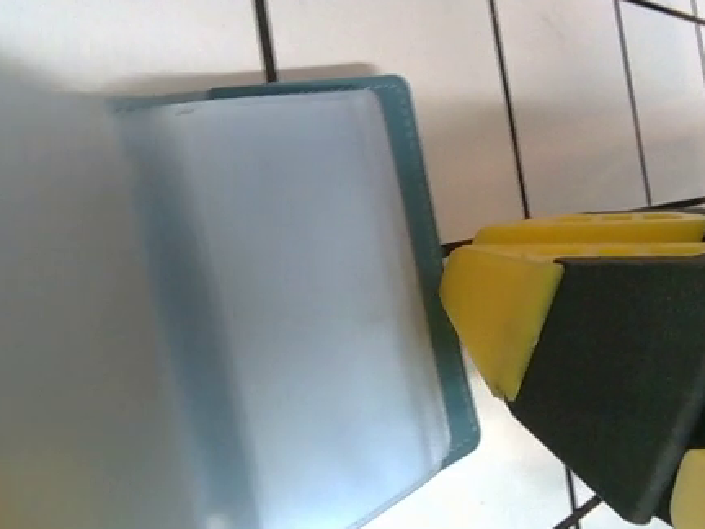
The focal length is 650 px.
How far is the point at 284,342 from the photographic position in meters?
0.140

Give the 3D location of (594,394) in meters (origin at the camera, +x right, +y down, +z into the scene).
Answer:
(0.049, 0.026, 0.131)

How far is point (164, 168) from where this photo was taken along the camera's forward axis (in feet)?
0.411

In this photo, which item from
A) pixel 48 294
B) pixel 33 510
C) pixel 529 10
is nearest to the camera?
pixel 33 510

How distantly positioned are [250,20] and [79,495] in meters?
0.109

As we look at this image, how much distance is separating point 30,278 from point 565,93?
0.208m

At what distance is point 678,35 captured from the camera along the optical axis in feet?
1.088

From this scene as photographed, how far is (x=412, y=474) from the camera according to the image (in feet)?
0.538

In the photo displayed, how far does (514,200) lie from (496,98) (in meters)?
0.035

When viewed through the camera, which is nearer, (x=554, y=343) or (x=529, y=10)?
(x=554, y=343)

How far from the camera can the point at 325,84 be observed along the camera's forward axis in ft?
0.534

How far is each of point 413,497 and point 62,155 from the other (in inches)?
4.84

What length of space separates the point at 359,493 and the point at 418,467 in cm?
2.0

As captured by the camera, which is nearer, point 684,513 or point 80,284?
point 684,513

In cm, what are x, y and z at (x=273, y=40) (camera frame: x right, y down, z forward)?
(-1.9, -5.5, 15.8)

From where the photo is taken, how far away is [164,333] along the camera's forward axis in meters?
0.123

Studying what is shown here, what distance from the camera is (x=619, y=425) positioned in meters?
0.129

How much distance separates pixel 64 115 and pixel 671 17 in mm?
321

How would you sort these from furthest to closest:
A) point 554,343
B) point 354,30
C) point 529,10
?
point 529,10 → point 354,30 → point 554,343

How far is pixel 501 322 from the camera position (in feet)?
0.470

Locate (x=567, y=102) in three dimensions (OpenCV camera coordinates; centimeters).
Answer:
(8.4, -6.4, 24.9)

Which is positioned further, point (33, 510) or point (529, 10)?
point (529, 10)

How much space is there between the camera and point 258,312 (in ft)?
0.448
